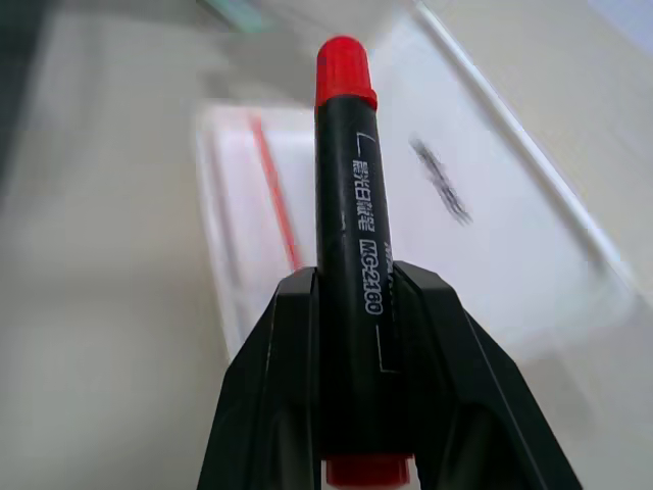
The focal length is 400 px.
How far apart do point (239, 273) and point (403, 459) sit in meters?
0.140

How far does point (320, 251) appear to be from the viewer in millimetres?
94

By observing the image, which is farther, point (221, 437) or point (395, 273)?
point (395, 273)

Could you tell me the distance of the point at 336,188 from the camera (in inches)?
3.87

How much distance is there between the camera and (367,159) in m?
0.103

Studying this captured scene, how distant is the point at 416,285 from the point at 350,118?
54 millimetres

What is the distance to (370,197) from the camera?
0.097 m

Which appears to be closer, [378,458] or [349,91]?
[378,458]

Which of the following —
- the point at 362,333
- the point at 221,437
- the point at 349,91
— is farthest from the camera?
the point at 349,91

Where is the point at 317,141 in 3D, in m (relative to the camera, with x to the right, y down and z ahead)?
(-0.001, -0.028, 0.110)

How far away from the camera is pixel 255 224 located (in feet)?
0.723

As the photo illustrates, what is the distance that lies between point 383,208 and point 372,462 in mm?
55

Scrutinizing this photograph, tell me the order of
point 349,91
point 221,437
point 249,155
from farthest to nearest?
point 249,155 > point 349,91 > point 221,437

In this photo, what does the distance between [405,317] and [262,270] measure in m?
0.135

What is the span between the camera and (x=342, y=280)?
86mm

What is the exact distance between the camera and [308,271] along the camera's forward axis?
9.3 centimetres

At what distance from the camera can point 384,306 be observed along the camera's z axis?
8.2 centimetres

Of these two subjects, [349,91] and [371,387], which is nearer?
[371,387]

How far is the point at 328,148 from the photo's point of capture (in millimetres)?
105

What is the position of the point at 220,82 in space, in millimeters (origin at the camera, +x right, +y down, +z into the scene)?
(-72, -117, 288)

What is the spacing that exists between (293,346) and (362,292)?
0.024 metres

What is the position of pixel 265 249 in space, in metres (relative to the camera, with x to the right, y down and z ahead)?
(-0.029, 0.002, 0.212)
